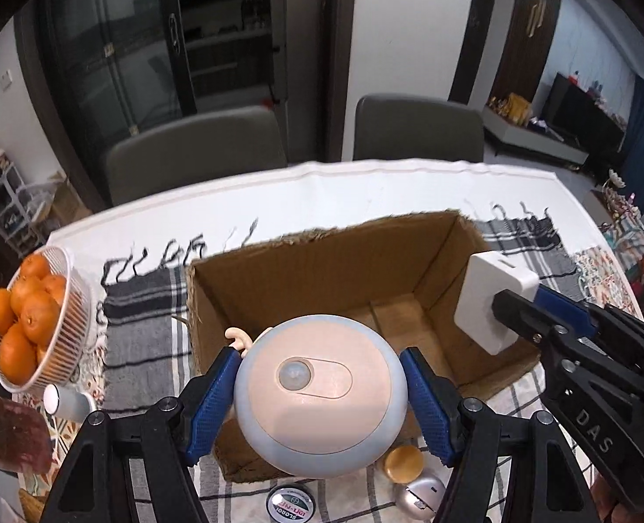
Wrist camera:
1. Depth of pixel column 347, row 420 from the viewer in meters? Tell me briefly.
Somewhere near 0.080 m.
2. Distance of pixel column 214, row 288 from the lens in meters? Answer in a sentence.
The camera is 0.204 m from pixel column 214, row 288.
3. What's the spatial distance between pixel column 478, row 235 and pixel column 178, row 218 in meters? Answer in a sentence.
I'd say 0.434 m.
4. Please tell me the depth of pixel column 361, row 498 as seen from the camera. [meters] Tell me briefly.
Somewhere near 0.196 m.
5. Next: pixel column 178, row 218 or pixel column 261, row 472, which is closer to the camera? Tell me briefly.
Looks like pixel column 261, row 472.
